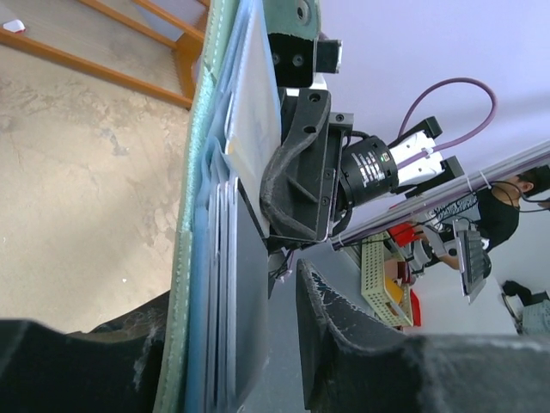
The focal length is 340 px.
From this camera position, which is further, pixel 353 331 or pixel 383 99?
pixel 383 99

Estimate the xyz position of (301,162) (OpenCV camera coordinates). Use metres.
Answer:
(0.014, -0.030, 0.212)

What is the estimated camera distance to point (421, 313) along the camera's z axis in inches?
128.35

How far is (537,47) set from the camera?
0.66m

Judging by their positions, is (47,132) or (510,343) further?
(47,132)

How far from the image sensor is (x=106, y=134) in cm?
56.7

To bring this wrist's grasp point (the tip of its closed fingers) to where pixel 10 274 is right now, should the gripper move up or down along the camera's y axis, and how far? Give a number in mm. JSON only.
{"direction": "down", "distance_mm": 51}

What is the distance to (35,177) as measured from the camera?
0.45m

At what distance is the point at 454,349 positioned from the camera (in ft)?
0.11

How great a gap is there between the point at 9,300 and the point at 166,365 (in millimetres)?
423

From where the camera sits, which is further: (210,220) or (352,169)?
(352,169)

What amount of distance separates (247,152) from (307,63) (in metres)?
0.16

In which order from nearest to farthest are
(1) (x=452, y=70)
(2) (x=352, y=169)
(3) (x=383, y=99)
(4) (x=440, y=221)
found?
(2) (x=352, y=169) < (1) (x=452, y=70) < (3) (x=383, y=99) < (4) (x=440, y=221)

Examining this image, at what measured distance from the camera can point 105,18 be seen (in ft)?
2.22

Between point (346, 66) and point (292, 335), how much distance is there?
0.61 metres

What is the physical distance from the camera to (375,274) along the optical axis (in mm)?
1066

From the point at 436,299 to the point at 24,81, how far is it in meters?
3.53

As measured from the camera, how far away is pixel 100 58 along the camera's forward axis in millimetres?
626

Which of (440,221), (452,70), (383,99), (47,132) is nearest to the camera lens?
(47,132)

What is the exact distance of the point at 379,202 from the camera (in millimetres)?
979

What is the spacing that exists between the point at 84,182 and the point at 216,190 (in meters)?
0.50

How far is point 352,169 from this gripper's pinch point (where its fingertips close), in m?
0.17

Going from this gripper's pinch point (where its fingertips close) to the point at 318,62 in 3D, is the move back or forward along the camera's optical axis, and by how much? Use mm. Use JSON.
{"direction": "forward", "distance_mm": 96}

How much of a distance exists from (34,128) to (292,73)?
0.43 m

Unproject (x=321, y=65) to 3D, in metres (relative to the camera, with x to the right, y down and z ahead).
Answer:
(0.031, -0.106, 0.246)

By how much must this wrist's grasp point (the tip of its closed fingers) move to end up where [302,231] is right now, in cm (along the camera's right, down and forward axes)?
(2.1, -1.3, 4.1)

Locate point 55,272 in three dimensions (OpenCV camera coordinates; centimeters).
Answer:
(-28.6, 8.0, 42.2)
